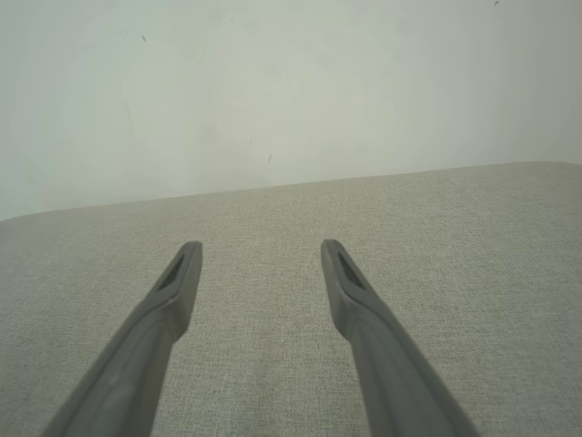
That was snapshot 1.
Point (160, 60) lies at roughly 55.6cm from the camera.
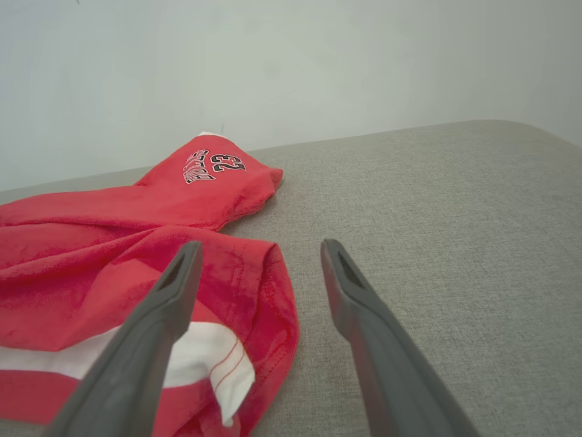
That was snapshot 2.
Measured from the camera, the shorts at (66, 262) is 19.4cm away.
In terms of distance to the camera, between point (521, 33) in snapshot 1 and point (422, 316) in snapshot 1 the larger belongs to point (521, 33) in snapshot 1.
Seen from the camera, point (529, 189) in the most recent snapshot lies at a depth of 27.4cm.
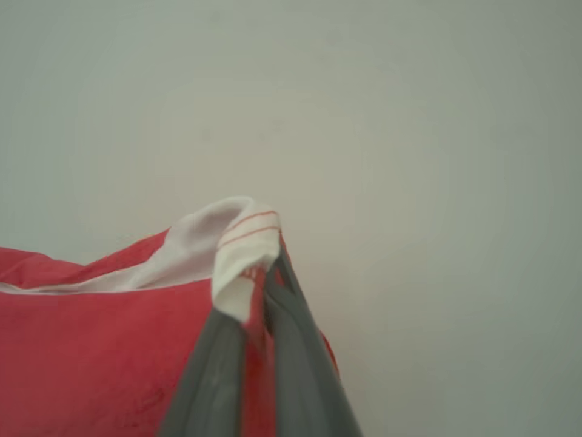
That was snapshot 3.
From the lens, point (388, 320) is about 25.6cm away.
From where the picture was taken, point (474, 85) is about 24.5cm away.
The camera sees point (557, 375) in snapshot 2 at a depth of 14.5cm.
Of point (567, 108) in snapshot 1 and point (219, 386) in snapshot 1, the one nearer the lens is point (219, 386) in snapshot 1.
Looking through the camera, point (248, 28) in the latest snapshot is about 27.9cm away.
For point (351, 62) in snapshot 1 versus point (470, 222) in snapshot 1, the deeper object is point (351, 62) in snapshot 1.
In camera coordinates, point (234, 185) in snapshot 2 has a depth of 27.1cm.
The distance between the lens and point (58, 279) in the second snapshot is 19.4cm.
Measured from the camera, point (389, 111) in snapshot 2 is 60.2cm away.
